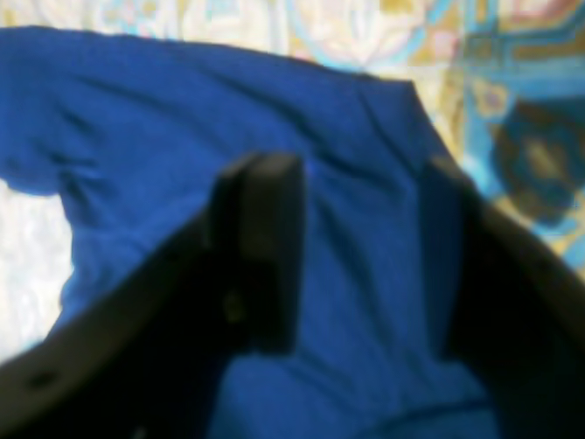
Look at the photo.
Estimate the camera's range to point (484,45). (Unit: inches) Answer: Around 6.2 in.
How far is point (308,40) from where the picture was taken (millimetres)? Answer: 213 mm from the camera.
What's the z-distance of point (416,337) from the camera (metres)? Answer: 0.198 m, roughly.
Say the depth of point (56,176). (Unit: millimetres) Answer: About 405 mm.
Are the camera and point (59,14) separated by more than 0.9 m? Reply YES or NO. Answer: NO
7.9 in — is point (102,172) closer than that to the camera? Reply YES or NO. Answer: NO
